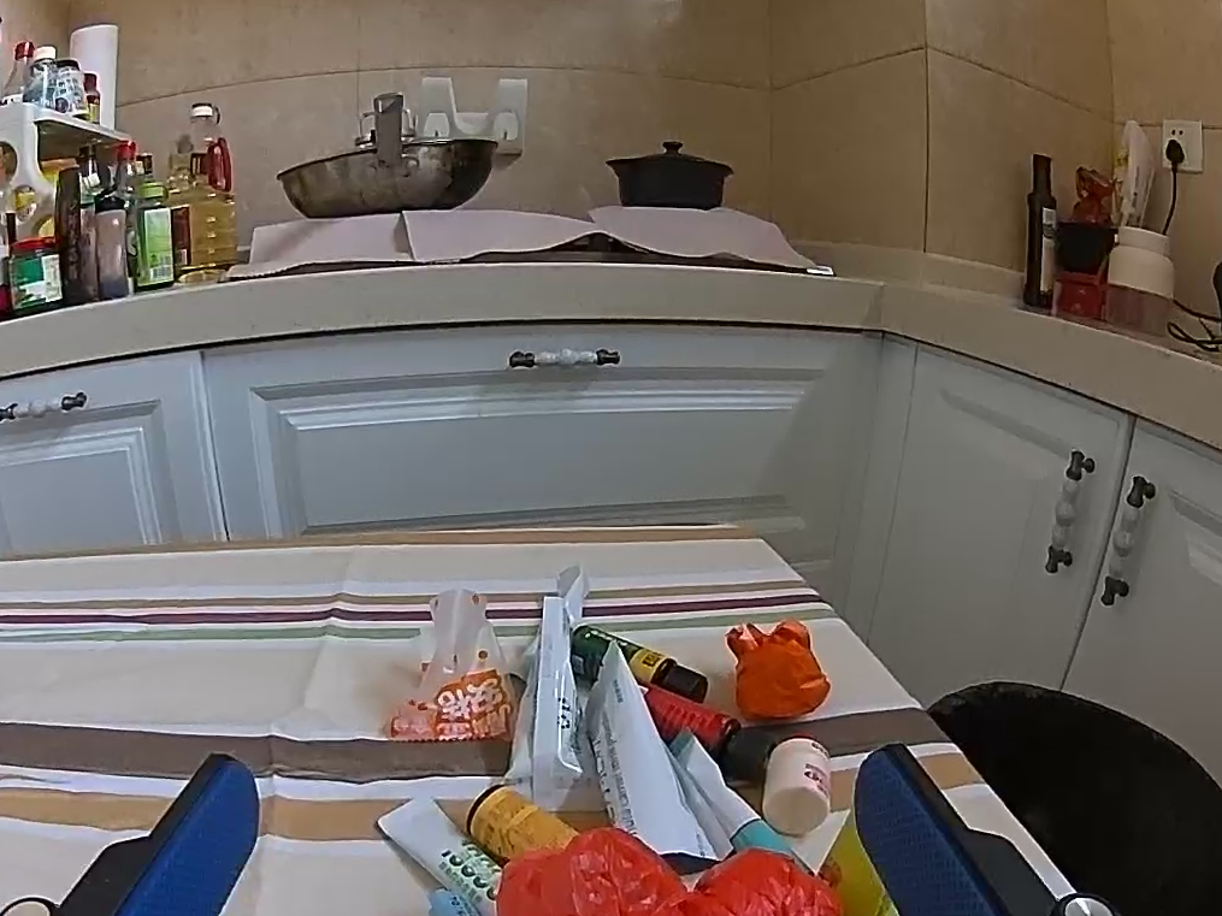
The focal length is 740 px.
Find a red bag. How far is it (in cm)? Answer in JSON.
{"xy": [592, 912], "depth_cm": 17.0}
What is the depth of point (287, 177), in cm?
86.8
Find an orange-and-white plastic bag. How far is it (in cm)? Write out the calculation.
Pixel: (459, 701)
Edge pixels: (450, 590), (450, 739)
Apparent span = 739 - 590 = 149 px
Real span: about 6.6 cm
Depth = focal length * real span / apparent span = 740 * 6.6 / 149 = 32.8 cm
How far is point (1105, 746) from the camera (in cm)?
41.2
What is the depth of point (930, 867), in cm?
8.5
